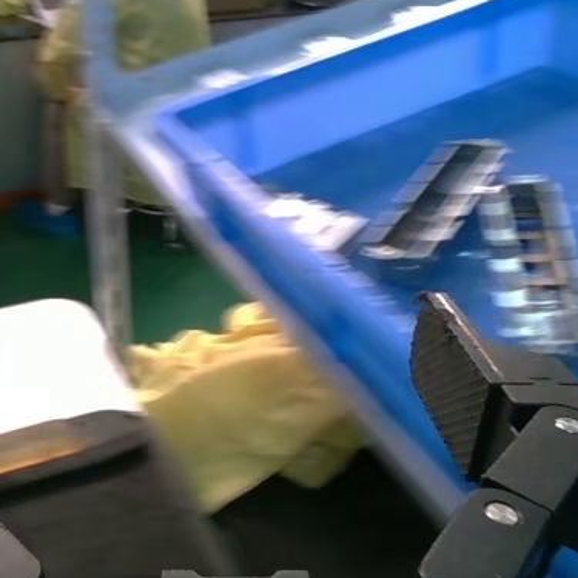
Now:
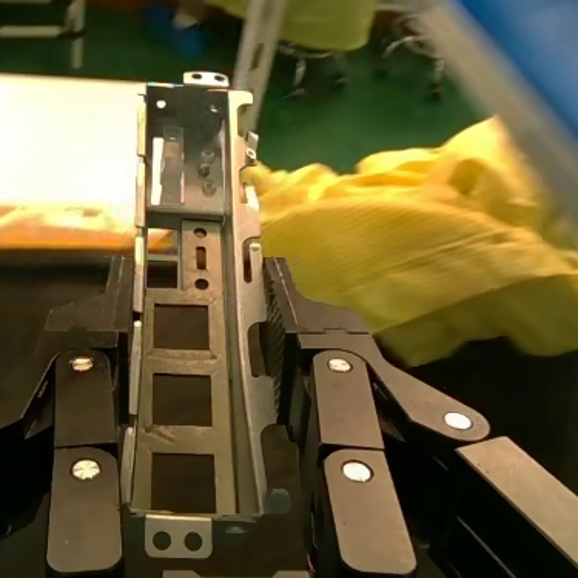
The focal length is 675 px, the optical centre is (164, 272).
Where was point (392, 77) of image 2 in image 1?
hidden
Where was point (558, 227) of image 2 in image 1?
hidden
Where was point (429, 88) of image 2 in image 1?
hidden
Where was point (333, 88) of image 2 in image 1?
hidden
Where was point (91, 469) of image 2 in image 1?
on the gripper
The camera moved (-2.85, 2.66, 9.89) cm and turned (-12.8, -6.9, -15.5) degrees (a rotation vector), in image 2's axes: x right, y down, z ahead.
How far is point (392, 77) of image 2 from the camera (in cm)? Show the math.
Same point in image 1: hidden, so can't triangulate
Depth ~ 245.7 cm
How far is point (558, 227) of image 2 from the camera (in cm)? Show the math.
Same point in image 1: hidden, so can't triangulate
Depth ~ 58.6 cm
